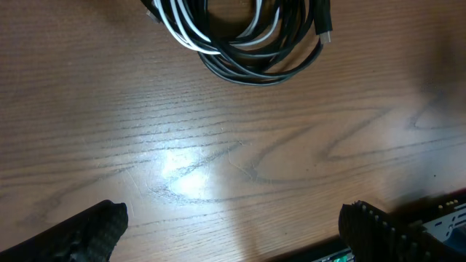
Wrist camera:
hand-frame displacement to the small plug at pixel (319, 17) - Right 6 centimetres / up 7 centimetres / forward 12 centimetres
